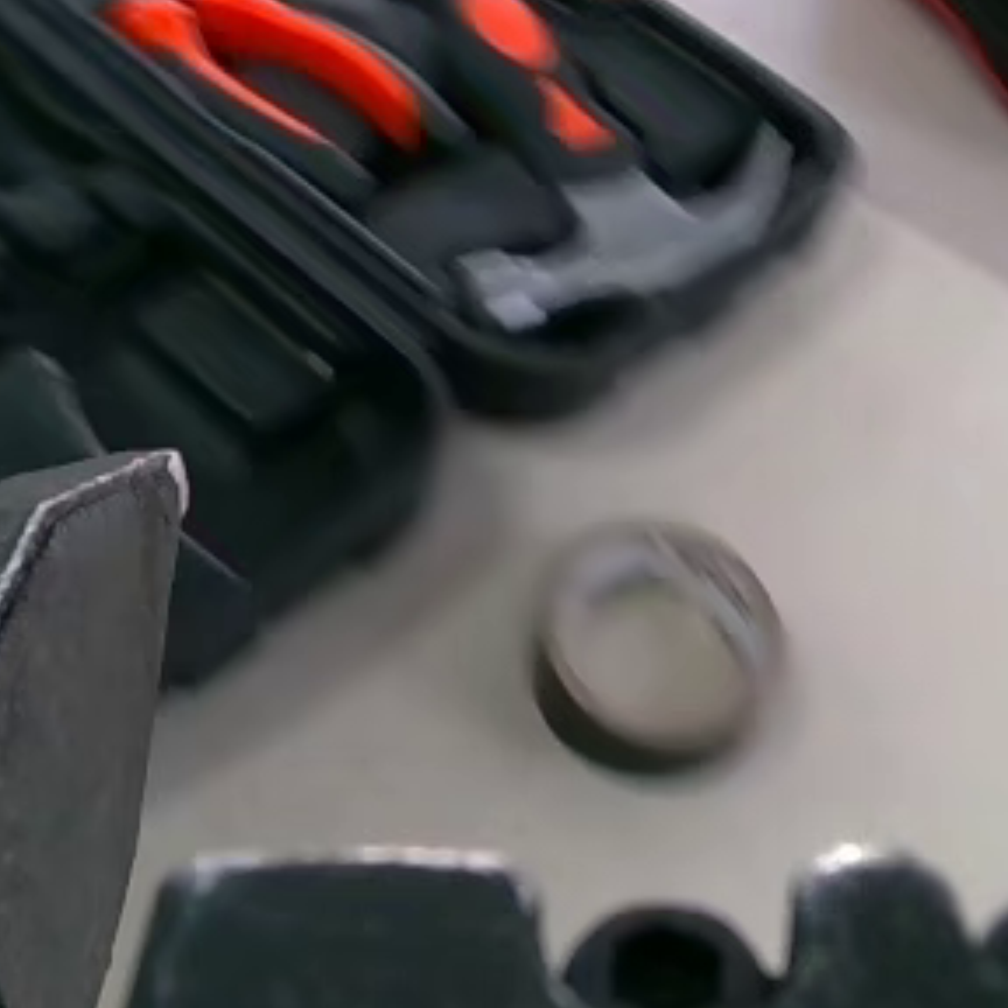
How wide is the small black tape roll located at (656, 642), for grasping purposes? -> 4.9 cm
